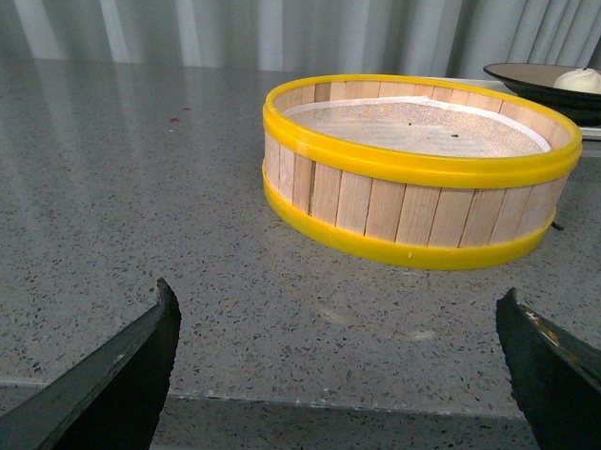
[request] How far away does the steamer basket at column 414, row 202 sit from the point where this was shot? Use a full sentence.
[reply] The steamer basket at column 414, row 202 has a depth from the camera of 20.3 centimetres.
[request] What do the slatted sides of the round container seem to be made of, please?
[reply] Wood or bamboo
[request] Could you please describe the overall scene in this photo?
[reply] A round, shallow container with slatted sides and yellow bands around its rims sits on a speckled grey surface. Behind it at the right is a dark, shallow pan or dish with a pale rounded item in it. Two dark gripper fingers reach in from the lower corners.
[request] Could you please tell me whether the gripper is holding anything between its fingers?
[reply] No, the gripper isn't holding anything.
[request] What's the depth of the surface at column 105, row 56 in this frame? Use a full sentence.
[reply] Looking through the camera, the surface at column 105, row 56 is about 75.3 centimetres away.
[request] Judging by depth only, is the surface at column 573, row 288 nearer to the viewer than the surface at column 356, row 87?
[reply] yes
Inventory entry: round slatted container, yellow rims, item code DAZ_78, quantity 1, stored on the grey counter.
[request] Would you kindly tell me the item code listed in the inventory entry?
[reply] DAZ_78
